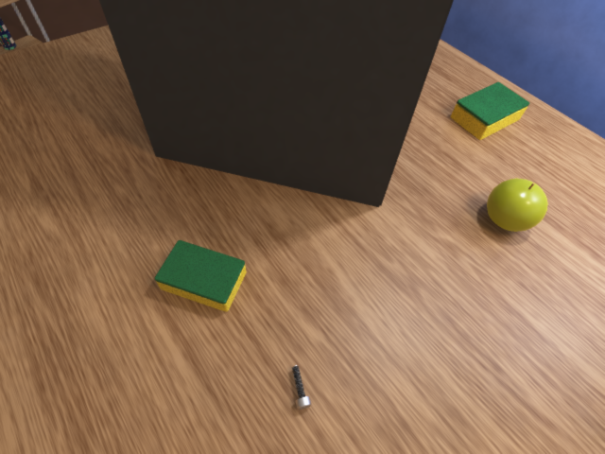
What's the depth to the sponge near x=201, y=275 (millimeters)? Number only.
440

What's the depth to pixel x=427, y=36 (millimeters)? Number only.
346

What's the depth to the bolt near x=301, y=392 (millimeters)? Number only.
391

